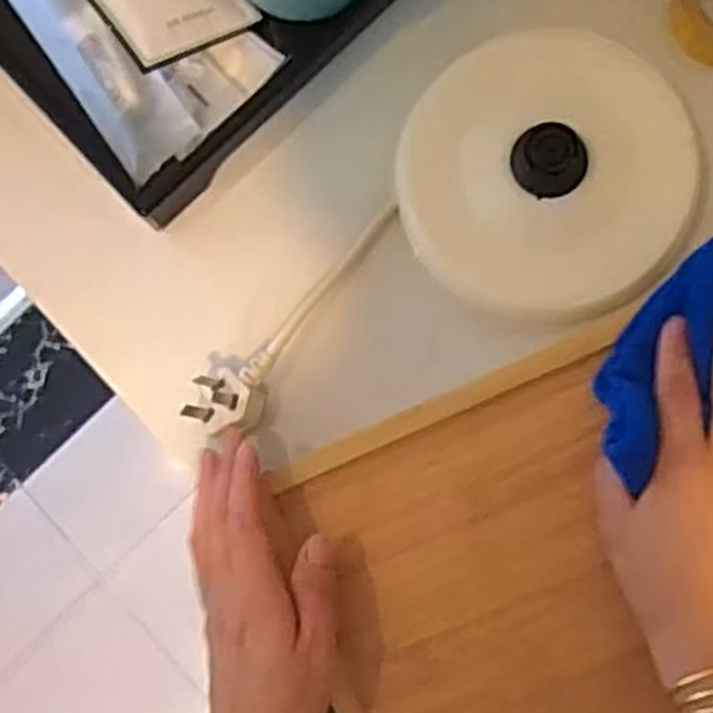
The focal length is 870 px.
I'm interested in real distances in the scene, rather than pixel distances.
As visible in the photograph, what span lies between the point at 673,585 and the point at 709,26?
0.922 ft

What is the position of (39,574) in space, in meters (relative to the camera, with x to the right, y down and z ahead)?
(-0.498, 0.344, 1.377)

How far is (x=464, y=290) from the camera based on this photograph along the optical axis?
440 mm

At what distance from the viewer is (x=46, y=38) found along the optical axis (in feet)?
1.567

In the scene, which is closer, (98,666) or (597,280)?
(597,280)

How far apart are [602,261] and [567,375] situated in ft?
0.200

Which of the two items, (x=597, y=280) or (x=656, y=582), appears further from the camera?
(x=597, y=280)

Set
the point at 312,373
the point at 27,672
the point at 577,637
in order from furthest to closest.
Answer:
the point at 27,672, the point at 312,373, the point at 577,637

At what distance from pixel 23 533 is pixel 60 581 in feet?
0.335

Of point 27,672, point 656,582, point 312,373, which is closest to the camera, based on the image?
point 656,582

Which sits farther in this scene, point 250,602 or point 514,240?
point 514,240

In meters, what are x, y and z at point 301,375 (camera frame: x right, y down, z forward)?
(-0.028, 0.010, 0.456)

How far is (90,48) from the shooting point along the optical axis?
1.512 feet

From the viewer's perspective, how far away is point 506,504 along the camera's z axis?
415mm

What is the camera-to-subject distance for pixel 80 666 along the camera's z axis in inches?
55.51

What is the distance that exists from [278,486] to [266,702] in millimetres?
102

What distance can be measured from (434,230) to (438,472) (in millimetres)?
121

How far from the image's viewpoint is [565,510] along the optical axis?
1.341 ft

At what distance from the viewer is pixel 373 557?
41.8 cm

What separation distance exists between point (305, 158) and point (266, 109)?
0.034 m

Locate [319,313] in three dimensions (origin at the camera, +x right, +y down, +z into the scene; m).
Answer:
(-0.019, -0.022, 0.458)

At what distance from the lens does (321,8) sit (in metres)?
0.455

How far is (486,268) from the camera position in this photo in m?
0.438
